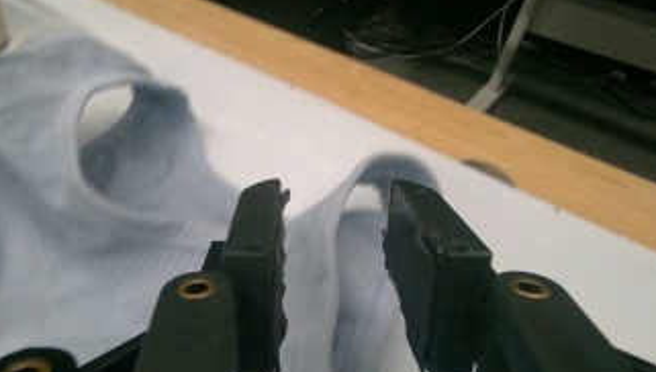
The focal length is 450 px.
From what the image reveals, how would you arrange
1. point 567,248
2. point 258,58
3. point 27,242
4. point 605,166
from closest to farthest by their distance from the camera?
point 27,242 < point 567,248 < point 605,166 < point 258,58

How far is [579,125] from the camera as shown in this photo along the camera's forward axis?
5.065 ft

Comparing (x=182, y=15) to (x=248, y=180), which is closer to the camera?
(x=248, y=180)

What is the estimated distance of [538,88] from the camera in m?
1.684

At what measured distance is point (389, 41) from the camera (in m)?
1.844

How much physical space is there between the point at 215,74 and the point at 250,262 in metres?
0.297

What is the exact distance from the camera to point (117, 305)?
0.632 feet

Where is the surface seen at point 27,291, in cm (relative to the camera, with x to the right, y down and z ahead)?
(-13.6, 4.8, 19.1)

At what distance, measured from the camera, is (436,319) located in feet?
0.254

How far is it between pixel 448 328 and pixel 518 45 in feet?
5.236

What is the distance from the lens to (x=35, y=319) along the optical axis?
0.601 feet

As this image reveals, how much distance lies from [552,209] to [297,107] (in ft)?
0.590

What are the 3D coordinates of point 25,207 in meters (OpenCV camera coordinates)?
(-0.151, 0.011, 0.211)

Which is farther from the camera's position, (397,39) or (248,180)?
(397,39)

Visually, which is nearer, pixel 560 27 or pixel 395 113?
pixel 395 113

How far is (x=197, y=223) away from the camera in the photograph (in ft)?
0.740

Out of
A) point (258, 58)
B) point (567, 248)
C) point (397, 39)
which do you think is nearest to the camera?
point (567, 248)

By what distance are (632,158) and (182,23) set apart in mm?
1491

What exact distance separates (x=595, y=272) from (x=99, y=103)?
12.86 inches

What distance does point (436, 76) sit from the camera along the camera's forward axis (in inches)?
66.84

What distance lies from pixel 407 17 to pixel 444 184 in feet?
5.169

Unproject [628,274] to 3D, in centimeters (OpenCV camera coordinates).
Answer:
(16.2, 4.8, 25.0)

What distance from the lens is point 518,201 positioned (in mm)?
281
